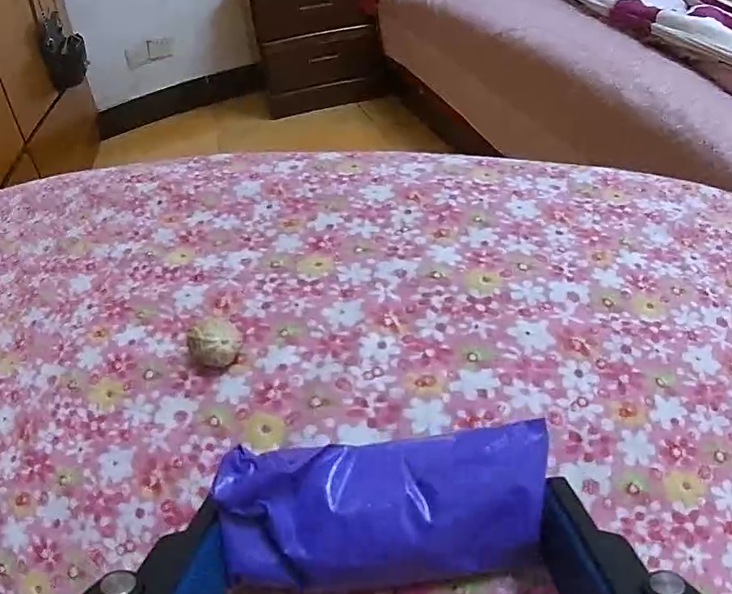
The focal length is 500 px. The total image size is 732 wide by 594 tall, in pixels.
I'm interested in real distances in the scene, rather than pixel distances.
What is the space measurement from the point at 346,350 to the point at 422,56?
4.344 ft

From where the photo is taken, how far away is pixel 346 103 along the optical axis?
1.67 meters

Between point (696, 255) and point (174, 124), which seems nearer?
point (696, 255)

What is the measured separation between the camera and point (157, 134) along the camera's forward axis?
1691 millimetres

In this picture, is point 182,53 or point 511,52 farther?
point 182,53

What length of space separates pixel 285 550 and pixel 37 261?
0.20 metres

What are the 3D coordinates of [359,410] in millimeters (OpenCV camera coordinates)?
(-2, 31, 136)

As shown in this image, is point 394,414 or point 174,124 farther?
point 174,124

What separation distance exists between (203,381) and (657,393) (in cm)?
14.2

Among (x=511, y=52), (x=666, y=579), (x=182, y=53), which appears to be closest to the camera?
(x=666, y=579)

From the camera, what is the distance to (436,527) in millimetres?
93

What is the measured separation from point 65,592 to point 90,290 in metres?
0.13

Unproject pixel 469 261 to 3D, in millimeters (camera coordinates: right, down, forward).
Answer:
(38, -13, 179)

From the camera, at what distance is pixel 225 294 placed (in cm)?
17.6

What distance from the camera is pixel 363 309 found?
0.16m

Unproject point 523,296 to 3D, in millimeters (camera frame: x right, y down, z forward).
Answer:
(53, -1, 164)

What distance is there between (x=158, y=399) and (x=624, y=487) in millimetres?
140

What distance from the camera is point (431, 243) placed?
18.5 centimetres

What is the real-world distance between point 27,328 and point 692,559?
9.85 inches

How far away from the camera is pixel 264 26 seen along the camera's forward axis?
1410 millimetres

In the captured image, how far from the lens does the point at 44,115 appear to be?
1.10 metres

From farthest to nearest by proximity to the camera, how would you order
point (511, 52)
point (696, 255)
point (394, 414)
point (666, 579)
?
point (511, 52) → point (696, 255) → point (394, 414) → point (666, 579)

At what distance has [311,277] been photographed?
179 millimetres
